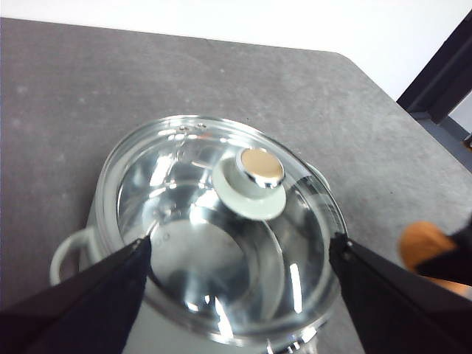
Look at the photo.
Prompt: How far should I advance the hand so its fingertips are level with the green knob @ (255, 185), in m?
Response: 0.131 m

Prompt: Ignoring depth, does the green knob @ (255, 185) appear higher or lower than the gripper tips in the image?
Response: higher

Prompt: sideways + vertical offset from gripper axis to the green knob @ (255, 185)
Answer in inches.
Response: right 0.4 in and down 1.1 in

